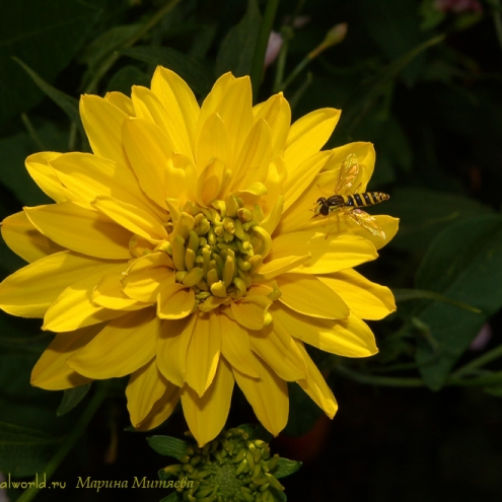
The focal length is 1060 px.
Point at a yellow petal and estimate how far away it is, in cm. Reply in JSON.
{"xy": [44, 282], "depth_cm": 16.4}
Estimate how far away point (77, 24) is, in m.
0.193
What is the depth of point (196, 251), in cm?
17.0
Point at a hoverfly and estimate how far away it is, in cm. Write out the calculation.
Pixel: (352, 199)
Edge pixels: (339, 169), (382, 238)
Span in pixels = sqrt((382 - 339)**2 + (238 - 169)**2) = 81 px
Actual span ~ 1.3 cm
Depth = focal length * actual span / span in pixels = 1060 * 1.3 / 81 = 17.0 cm
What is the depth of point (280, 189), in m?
0.167
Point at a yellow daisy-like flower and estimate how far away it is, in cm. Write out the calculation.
Pixel: (196, 256)
Edge pixels: (4, 231), (387, 289)
Span in pixels = sqrt((387 - 4)**2 + (289 - 231)**2) = 387 px
Actual span ~ 6.0 cm
Depth = focal length * actual span / span in pixels = 1060 * 6.0 / 387 = 16.4 cm
